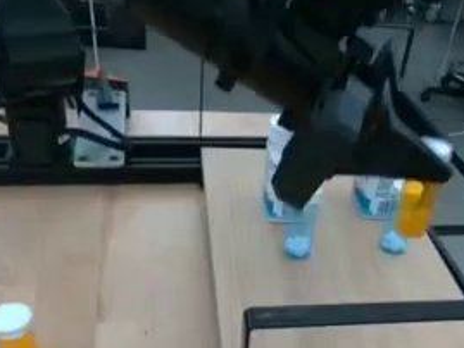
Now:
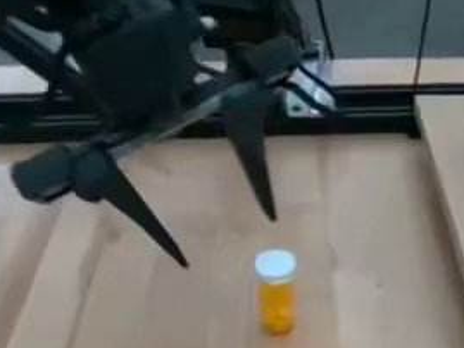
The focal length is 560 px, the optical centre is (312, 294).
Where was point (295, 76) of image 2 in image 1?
[88, 127]
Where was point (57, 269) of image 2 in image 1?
out of view
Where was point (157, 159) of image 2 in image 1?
out of view
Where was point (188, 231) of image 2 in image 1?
out of view
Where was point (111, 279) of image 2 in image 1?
out of view
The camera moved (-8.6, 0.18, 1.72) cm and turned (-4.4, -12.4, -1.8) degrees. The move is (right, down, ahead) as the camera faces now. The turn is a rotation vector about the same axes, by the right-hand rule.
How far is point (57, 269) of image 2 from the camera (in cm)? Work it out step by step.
Match in image 1: out of view, so can't triangulate
Estimated depth ≈ 44.4 cm
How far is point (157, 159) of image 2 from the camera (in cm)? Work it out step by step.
Match in image 1: out of view, so can't triangulate
Estimated depth ≈ 55.6 cm
